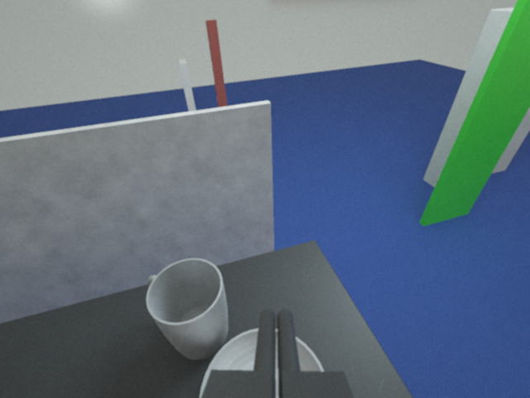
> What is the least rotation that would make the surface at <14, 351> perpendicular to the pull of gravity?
approx. 0 degrees
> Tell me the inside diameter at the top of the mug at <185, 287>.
approx. 8.3 cm
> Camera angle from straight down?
approx. 52 degrees
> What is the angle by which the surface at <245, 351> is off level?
approx. 42 degrees
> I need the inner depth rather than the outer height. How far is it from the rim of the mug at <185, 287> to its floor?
approx. 10.0 cm
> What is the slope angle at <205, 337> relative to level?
approx. 87 degrees
